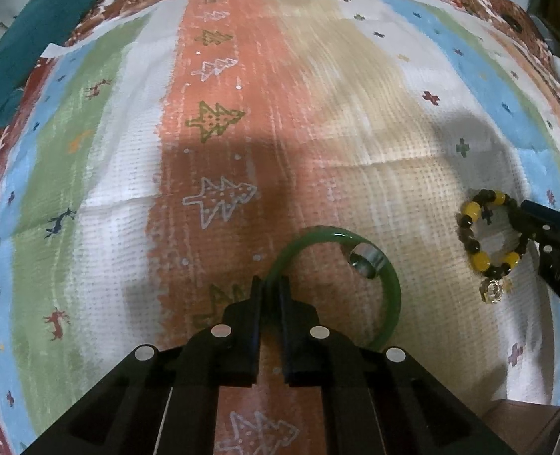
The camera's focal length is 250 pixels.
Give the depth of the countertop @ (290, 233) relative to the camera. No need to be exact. not in the image
Guess how far the striped cloth @ (113, 154) is from the lens. No need to be exact. 15 centimeters
In this picture, how far from the camera is the spot at pixel (83, 320)? No need to be exact. 11 centimeters
